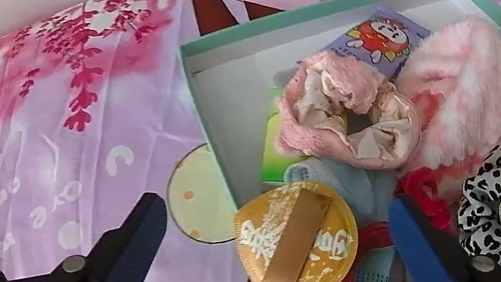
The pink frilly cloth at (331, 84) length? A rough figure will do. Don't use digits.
Eight centimetres
